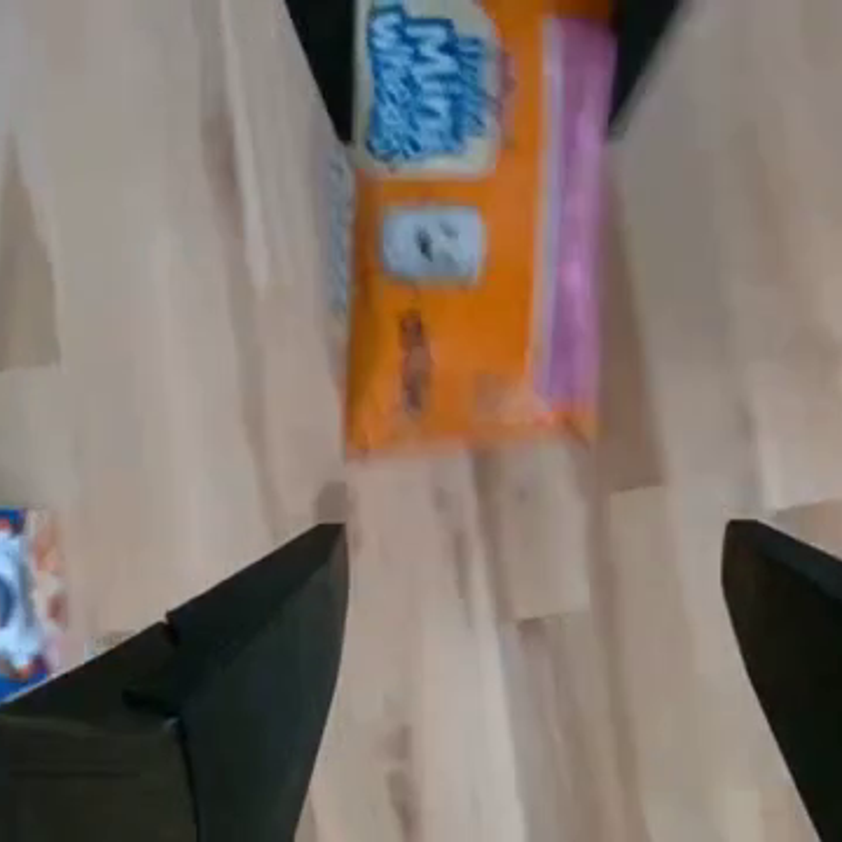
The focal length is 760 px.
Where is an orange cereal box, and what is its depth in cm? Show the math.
Position in the image: (482, 71)
Endpoints: (355, 224), (598, 229)
Span in pixels = √((598 − 355)² + (229 − 224)²) = 243 px
Physical span ≈ 3.3 cm
Distance from the camera = focal length × physical span ÷ span in pixels = 760 × 3.3 ÷ 243 = 10.3 cm
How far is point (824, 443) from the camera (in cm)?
34.8
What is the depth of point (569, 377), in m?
0.111
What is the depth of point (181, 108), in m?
0.363
